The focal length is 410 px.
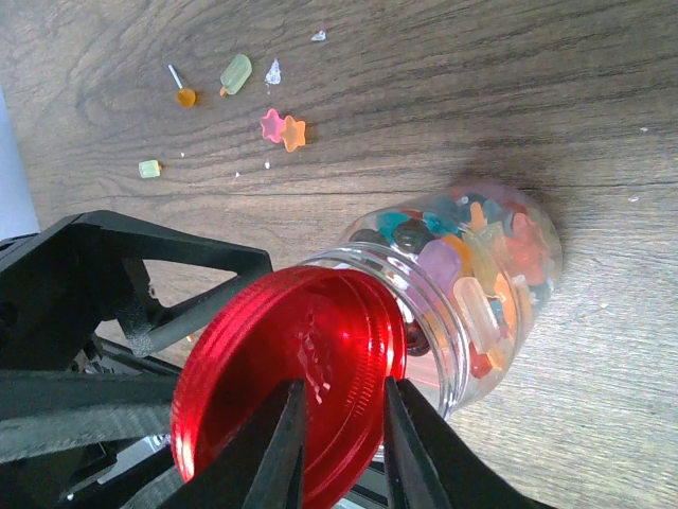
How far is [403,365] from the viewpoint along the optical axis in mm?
115

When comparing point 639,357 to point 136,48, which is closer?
point 639,357

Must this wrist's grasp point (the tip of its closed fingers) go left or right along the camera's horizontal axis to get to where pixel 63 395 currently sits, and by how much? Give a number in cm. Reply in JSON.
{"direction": "left", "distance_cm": 5.9}

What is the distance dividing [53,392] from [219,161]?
258 mm

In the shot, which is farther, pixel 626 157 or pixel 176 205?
pixel 176 205

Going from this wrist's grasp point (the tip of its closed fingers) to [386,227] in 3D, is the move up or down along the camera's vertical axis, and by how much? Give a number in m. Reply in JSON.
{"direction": "up", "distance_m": 0.044}

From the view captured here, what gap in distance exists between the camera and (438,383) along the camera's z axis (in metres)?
0.120

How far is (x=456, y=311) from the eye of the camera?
12.8cm

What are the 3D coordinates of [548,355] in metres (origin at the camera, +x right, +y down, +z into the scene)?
(0.107, 0.051, 0.208)

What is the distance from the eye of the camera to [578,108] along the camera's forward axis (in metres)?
0.175

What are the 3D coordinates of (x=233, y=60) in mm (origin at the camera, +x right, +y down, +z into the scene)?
(-71, -133, 282)

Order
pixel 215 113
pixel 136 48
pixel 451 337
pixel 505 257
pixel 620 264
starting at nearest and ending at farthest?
1. pixel 451 337
2. pixel 505 257
3. pixel 620 264
4. pixel 215 113
5. pixel 136 48

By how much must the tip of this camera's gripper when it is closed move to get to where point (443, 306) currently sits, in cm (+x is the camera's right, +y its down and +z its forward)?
(3.1, -1.8, 3.1)

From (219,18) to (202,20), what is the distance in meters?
0.019

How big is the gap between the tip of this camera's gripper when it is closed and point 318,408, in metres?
0.018

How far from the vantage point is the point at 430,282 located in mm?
128

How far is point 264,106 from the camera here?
0.280 m

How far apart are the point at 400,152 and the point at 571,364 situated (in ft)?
0.457

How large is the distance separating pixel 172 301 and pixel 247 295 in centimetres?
36.5

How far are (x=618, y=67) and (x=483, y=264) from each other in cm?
10.2

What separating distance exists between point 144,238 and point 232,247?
0.112 feet

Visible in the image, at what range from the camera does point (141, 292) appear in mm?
179

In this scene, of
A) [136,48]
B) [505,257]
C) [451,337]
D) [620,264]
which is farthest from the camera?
[136,48]

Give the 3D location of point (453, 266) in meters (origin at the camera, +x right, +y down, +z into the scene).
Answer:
(0.038, 0.004, 0.136)

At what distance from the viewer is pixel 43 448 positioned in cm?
8.4

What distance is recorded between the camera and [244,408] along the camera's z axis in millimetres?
97

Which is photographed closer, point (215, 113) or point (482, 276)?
point (482, 276)
